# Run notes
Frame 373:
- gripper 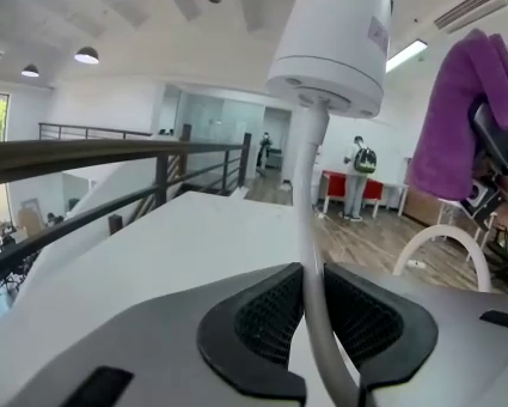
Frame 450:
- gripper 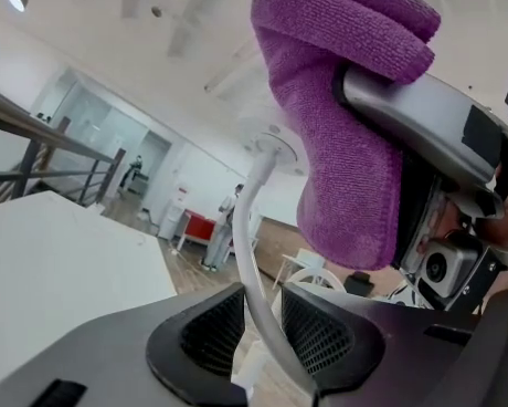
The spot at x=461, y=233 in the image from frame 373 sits 0.11m from the camera.
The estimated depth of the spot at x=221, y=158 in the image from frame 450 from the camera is 4.41m.
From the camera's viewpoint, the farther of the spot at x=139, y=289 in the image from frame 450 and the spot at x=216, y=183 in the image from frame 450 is the spot at x=216, y=183 in the image from frame 450.
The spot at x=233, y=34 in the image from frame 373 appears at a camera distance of 3.32m.
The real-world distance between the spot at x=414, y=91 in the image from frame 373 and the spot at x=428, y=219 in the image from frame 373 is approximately 3.28m.
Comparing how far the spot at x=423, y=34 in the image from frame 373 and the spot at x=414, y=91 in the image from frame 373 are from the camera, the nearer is the spot at x=423, y=34 in the image from frame 373.
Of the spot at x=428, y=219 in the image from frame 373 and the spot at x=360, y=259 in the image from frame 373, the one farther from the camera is the spot at x=428, y=219 in the image from frame 373.
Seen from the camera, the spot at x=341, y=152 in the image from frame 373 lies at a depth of 3.82m.
